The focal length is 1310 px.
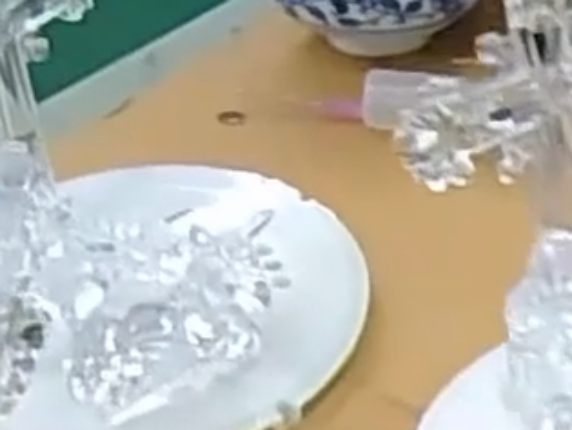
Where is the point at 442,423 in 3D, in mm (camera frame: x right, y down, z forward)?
(38, 50, 321)

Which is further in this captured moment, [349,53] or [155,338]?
[349,53]

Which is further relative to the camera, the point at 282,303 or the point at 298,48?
the point at 298,48

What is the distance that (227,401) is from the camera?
33.9 centimetres

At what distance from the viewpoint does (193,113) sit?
48.1cm

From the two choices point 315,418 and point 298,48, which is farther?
point 298,48

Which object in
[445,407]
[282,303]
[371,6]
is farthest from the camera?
[371,6]

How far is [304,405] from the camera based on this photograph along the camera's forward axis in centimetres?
34.0

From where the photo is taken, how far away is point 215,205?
40.9 cm

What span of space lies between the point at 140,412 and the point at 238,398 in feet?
0.083

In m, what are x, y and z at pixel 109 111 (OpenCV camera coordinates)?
(-0.068, -0.040, 0.505)

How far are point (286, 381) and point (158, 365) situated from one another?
0.033 meters

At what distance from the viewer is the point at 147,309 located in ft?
1.163

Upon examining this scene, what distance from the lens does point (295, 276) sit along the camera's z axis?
0.377 m

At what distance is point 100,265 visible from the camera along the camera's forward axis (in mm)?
365

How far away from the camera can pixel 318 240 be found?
391 millimetres

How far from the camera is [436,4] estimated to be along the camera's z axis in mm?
474

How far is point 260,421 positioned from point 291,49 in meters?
0.210

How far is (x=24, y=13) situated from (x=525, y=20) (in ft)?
0.466

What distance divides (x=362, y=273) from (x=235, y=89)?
0.137 meters

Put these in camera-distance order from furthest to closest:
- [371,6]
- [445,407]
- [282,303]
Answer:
[371,6], [282,303], [445,407]

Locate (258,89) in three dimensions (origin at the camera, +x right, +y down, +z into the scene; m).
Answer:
(-0.010, -0.047, 0.491)
